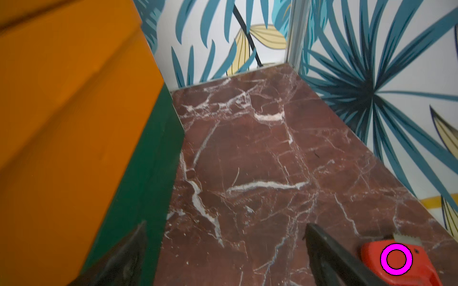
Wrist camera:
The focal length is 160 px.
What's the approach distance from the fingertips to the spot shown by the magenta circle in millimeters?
39 mm

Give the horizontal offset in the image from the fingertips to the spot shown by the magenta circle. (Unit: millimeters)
182 mm to the right

